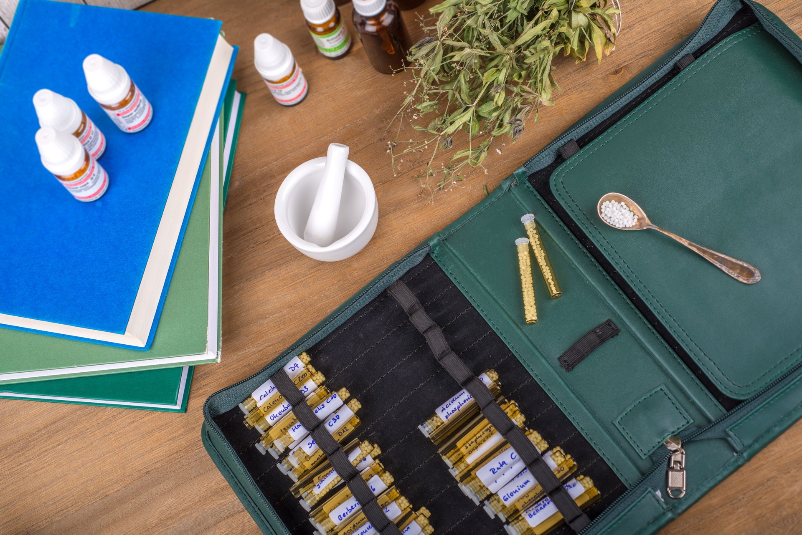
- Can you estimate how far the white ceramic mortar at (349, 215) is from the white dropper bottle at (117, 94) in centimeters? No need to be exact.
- 20 cm.
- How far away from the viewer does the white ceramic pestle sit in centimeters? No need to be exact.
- 49 cm.
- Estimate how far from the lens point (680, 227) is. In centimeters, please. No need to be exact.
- 49 cm.
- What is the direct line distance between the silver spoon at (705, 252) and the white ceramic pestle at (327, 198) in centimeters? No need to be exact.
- 28 cm.
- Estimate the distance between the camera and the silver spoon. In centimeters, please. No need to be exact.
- 48 cm.
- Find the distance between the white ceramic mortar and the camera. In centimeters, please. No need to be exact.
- 54 cm.
